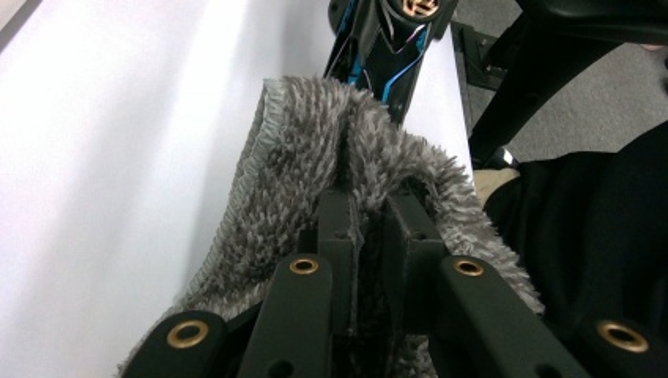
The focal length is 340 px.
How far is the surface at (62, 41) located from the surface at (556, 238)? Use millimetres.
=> About 379 millimetres
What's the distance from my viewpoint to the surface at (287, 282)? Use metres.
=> About 0.066 metres
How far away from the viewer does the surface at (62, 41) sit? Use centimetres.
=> About 19.1 centimetres
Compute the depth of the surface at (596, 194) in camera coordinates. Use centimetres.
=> About 29.9 centimetres
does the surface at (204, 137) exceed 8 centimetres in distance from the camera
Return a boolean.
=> True
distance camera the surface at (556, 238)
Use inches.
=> About 11.4 inches
